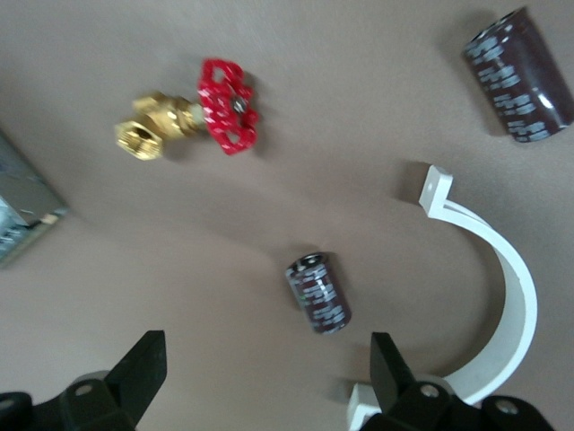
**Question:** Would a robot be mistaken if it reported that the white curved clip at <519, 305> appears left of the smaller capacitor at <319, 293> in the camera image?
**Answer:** Yes

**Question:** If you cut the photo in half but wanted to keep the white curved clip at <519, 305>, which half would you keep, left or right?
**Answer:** Right

